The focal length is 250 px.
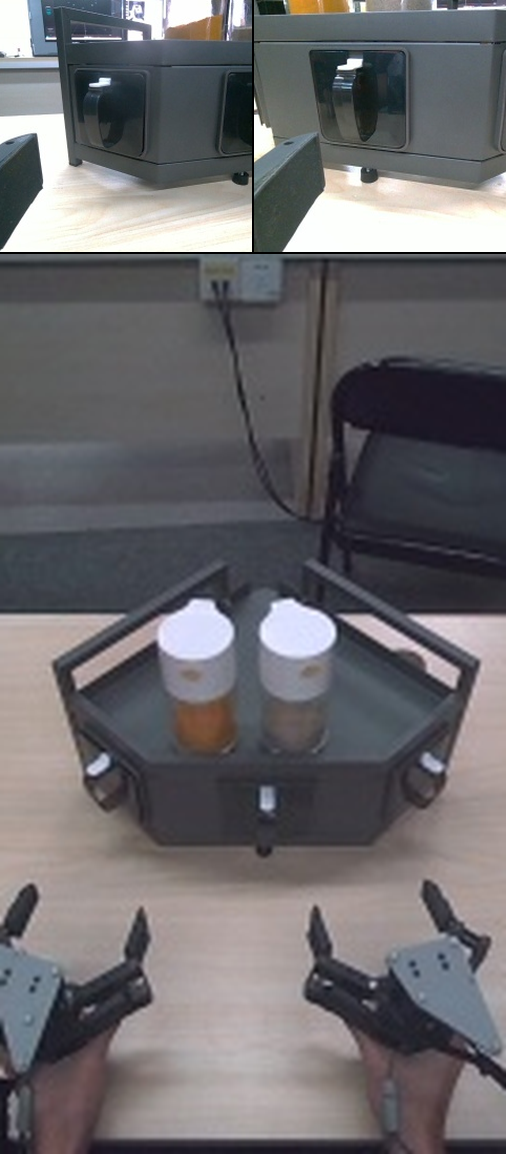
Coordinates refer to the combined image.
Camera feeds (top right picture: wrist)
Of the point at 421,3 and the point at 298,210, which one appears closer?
the point at 298,210

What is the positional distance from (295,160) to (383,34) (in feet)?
0.410

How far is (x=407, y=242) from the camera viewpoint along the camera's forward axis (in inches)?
6.29

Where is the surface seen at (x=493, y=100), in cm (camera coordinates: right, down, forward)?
(7.7, -1.7, 15.8)

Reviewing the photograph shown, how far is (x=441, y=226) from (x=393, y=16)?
0.152 m

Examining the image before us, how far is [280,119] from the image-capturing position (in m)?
0.245

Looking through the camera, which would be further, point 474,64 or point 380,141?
point 380,141

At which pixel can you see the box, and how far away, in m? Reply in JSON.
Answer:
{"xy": [452, 84], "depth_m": 0.166}

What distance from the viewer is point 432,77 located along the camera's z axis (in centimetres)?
17.1

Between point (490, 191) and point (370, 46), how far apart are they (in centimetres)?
15.8

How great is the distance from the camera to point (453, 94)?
168 millimetres

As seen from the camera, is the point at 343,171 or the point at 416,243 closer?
the point at 416,243

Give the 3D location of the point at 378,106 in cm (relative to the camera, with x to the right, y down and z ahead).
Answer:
(0.0, -1.5, 19.4)

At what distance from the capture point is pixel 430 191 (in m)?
0.208

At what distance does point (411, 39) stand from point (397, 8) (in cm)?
3.5

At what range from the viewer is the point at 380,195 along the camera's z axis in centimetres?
20.5

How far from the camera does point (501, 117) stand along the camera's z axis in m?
0.163

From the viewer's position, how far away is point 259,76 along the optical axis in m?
0.239
